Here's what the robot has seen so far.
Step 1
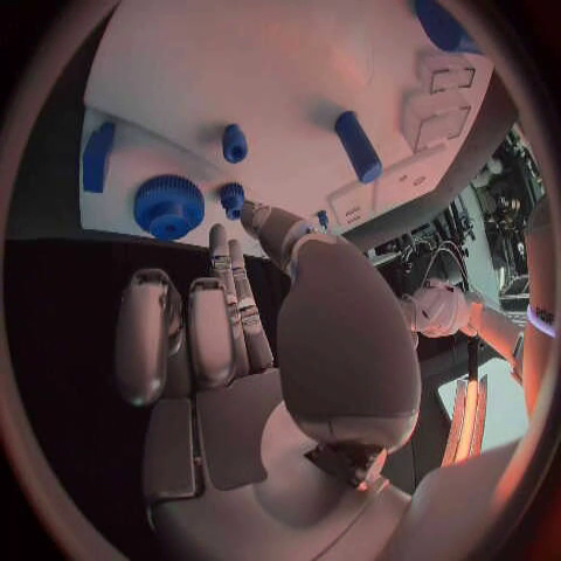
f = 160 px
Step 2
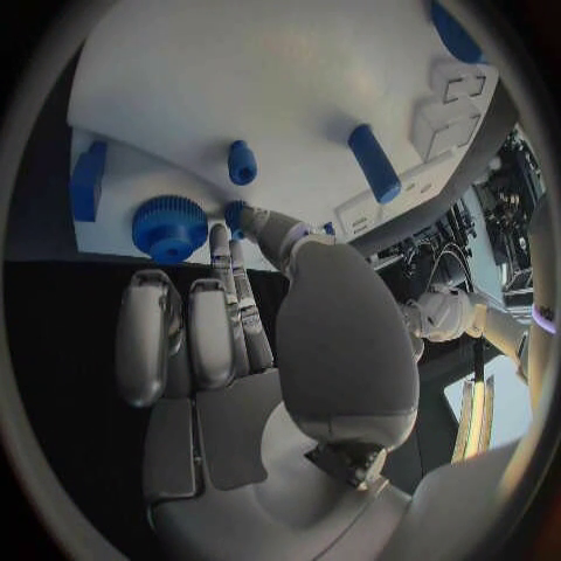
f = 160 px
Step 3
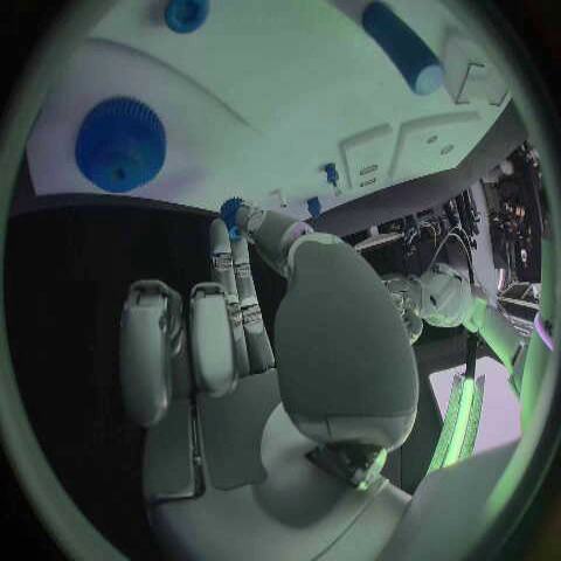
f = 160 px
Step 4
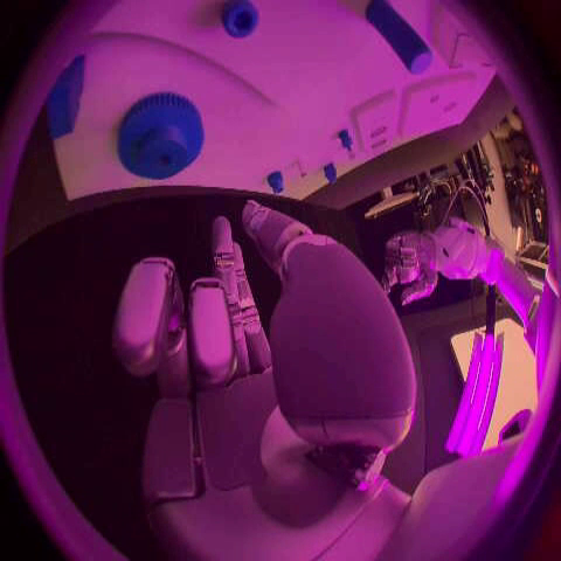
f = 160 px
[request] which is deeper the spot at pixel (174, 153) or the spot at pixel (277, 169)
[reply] spot at pixel (277, 169)
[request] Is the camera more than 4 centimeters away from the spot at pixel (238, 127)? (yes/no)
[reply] yes
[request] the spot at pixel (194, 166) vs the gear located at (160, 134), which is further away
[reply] spot at pixel (194, 166)
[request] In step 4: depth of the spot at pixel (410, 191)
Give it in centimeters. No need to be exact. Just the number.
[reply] 106
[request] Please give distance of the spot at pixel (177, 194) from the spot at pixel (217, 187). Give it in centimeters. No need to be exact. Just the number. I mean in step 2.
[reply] 3
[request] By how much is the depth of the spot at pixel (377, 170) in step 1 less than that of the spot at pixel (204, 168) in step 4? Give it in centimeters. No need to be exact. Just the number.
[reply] 6
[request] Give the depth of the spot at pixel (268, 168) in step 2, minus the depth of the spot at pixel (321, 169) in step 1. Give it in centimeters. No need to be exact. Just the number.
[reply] -4
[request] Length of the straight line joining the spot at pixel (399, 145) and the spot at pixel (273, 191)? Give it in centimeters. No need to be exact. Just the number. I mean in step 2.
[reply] 11
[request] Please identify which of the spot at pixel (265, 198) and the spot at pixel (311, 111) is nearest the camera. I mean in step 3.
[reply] spot at pixel (311, 111)
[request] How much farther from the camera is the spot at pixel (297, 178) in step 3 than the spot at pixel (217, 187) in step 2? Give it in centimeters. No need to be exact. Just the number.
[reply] 8
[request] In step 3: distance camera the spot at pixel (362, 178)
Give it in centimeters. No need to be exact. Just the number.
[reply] 18
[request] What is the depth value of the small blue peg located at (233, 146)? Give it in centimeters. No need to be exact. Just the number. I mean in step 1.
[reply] 7
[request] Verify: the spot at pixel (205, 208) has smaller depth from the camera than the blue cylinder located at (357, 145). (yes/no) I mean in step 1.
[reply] no
